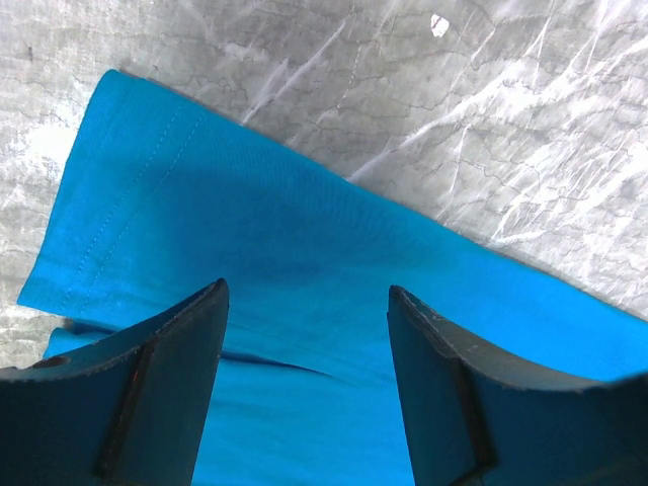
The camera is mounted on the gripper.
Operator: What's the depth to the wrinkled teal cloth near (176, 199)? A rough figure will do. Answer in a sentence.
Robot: The range from the camera to the wrinkled teal cloth near (176, 199) is 143 millimeters.
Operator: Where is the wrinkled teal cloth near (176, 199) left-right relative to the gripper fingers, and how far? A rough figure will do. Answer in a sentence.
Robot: The left/right displacement of the wrinkled teal cloth near (176, 199) relative to the tool tip is 47 millimeters to the left.
